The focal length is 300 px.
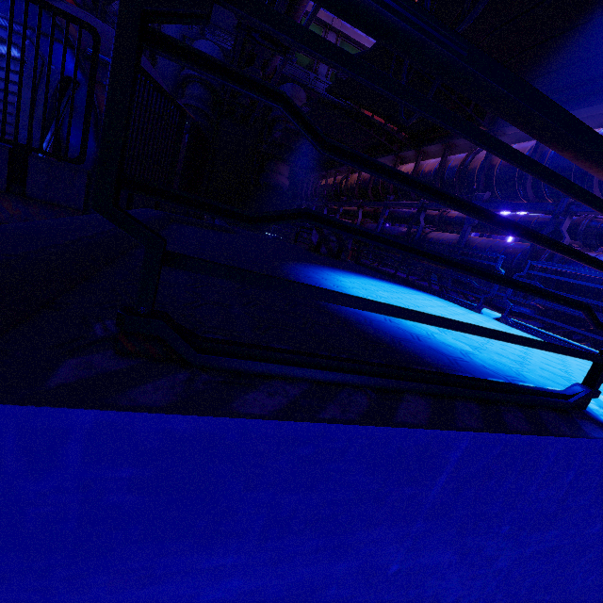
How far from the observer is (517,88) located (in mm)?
1042

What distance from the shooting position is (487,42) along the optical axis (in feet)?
21.8

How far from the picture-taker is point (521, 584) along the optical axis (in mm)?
1742

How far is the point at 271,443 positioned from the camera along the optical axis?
0.90m

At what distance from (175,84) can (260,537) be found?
35320mm

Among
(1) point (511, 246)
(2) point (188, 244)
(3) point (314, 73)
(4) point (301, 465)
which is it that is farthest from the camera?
(3) point (314, 73)

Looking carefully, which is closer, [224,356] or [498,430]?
[224,356]

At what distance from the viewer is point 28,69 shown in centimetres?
721

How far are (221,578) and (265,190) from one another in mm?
29959

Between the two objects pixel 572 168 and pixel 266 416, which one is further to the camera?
pixel 572 168

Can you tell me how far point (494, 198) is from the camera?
958 centimetres

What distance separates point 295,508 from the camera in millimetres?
1011

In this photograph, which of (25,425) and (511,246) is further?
(511,246)

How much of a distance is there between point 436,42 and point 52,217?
17.4 ft

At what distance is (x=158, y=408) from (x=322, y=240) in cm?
1036

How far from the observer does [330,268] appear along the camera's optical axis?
20.6ft

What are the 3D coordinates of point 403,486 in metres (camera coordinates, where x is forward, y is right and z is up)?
(1.15, 0.39, -0.70)

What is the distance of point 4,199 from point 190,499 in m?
5.27

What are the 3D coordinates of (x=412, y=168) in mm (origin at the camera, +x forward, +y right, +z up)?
(12914, 4742, 5710)

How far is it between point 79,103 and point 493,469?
1090 centimetres

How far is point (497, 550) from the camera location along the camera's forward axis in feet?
5.02

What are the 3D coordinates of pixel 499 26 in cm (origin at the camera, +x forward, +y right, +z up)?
(618, 407, 563)

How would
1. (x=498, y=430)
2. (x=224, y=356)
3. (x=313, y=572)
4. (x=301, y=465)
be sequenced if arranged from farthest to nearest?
1. (x=498, y=430)
2. (x=313, y=572)
3. (x=224, y=356)
4. (x=301, y=465)
